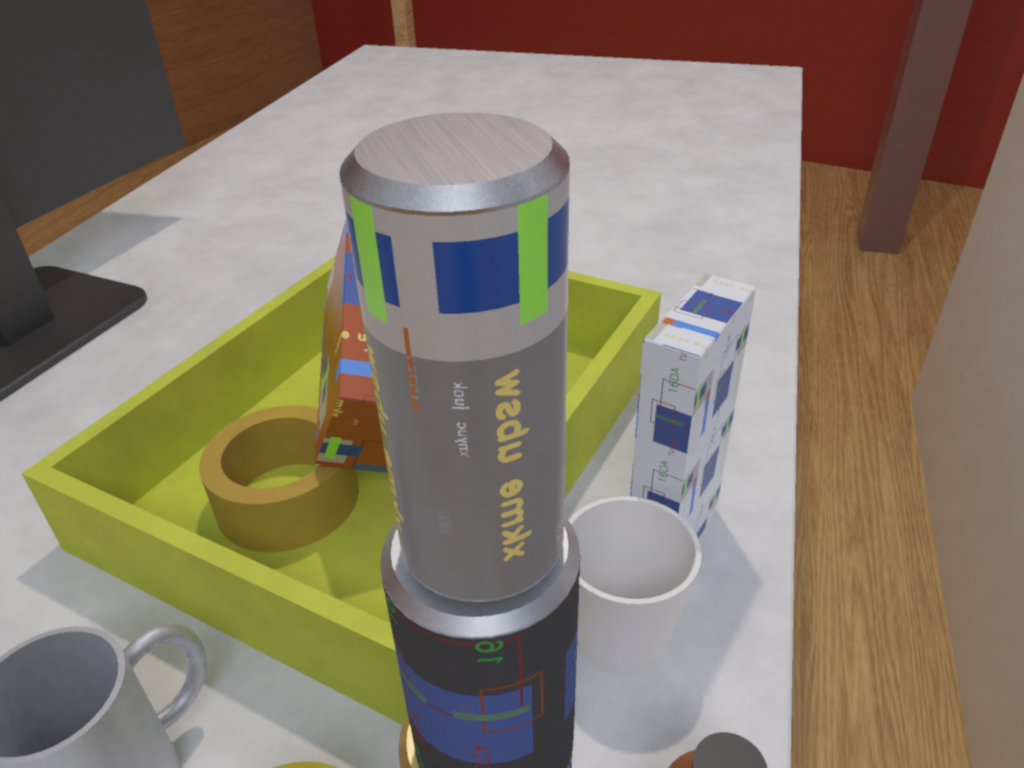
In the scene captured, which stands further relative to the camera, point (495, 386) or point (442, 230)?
point (495, 386)

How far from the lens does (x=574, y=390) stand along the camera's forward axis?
0.59m

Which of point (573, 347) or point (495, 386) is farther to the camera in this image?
point (573, 347)

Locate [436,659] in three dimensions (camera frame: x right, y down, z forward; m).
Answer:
(-0.024, 0.086, 0.252)

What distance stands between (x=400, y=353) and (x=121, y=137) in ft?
2.70

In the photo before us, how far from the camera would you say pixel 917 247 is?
7.725 ft

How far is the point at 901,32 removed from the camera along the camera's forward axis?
253.2 centimetres

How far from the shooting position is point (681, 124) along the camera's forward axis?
1.23 metres

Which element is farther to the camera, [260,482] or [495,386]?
[260,482]

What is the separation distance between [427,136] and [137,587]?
18.48 inches

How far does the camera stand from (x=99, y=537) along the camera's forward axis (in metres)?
0.53

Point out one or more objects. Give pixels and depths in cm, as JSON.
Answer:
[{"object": "can", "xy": [487, 667], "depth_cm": 25.0}]

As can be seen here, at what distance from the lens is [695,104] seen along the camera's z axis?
1.30m

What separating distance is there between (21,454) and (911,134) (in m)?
2.19

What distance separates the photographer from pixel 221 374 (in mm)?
653

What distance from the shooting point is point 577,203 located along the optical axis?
1017mm

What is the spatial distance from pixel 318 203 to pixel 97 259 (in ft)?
0.88

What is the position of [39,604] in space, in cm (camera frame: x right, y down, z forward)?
(-31.6, 14.7, 53.8)
